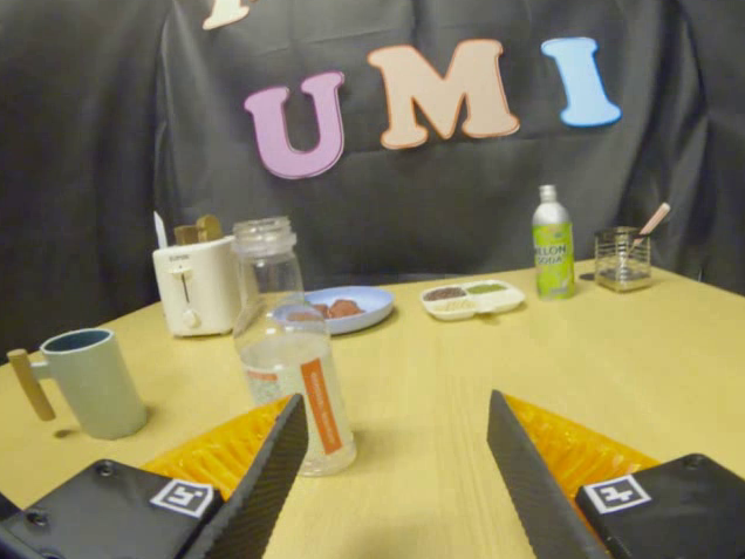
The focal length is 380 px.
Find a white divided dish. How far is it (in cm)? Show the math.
Pixel: (472, 298)
Edge pixels: (423, 307), (521, 291)
Size in pixels = √((521 − 423)² + (307 − 291)²) = 99 px
Physical size ≈ 15.9 cm
Depth = focal length × physical size ÷ size in pixels = 380 × 15.9 ÷ 99 = 61.0 cm
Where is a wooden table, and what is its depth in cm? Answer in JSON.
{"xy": [679, 365], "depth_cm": 29.3}
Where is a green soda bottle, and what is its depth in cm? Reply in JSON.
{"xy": [552, 244], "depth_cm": 54.1}
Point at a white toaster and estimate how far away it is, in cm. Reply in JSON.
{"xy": [196, 285], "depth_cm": 53.7}
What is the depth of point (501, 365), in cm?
37.8
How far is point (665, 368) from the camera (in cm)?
29.5
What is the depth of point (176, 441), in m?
0.248
